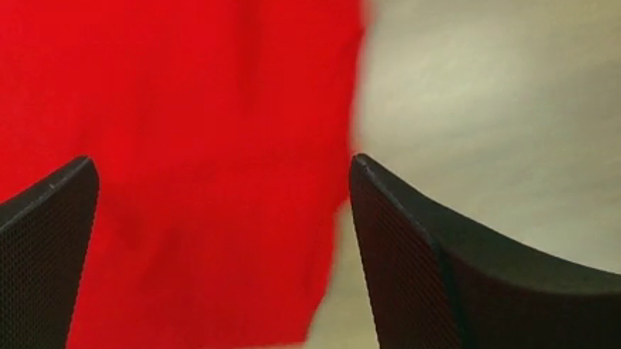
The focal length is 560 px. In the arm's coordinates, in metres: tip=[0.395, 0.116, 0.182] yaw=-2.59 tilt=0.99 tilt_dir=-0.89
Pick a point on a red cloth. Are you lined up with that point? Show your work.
Red cloth: at (179, 50)
Going straight down, the gripper lands at: (290, 160)
Gap right in the picture: about -0.062 m
Gap up in the picture: about 0.065 m
Picture right, in the arm's axes = (cos(yaw), sin(yaw)) = (cos(-2.59), sin(-2.59)) = (-0.852, -0.524)
Picture up, in the arm's axes = (-sin(yaw), cos(yaw)) = (0.524, -0.852)
Move = gap right * picture right + gap up * picture up = -0.062 * (-0.852, -0.524) + 0.065 * (0.524, -0.852) = (0.087, -0.023) m
New position = tip + move = (0.395, 0.116) + (0.087, -0.023) = (0.482, 0.093) m
Distance to move = sqrt(0.087^2 + (-0.023)^2) = 0.090 m
Lined up (within 0.02 m)? 0.090 >= 0.02, so no
